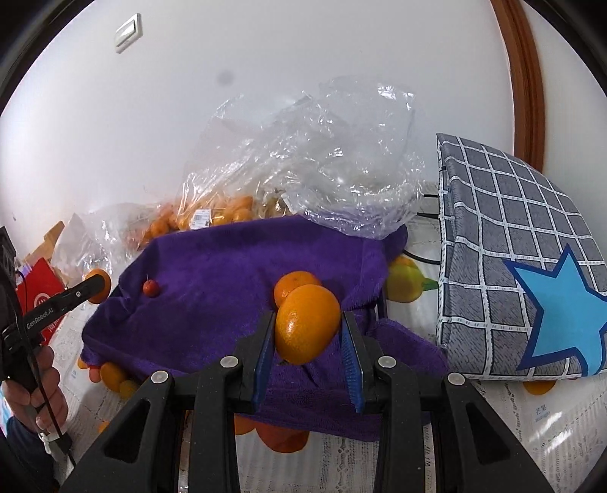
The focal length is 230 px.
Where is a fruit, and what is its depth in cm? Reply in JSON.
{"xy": [308, 315], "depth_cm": 10.4}
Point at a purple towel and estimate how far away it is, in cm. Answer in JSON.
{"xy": [216, 276], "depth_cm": 26.7}
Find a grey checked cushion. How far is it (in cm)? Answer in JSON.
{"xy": [500, 209], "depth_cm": 19.4}
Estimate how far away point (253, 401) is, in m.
0.063
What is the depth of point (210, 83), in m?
0.322
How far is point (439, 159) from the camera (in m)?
0.267
